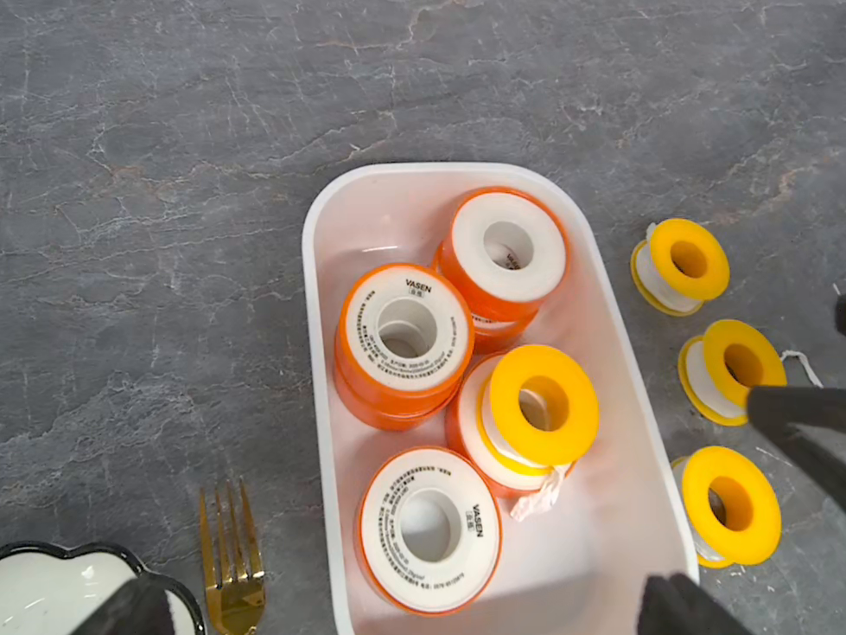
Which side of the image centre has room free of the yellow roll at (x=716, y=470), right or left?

left

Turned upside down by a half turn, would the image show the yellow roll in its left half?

yes

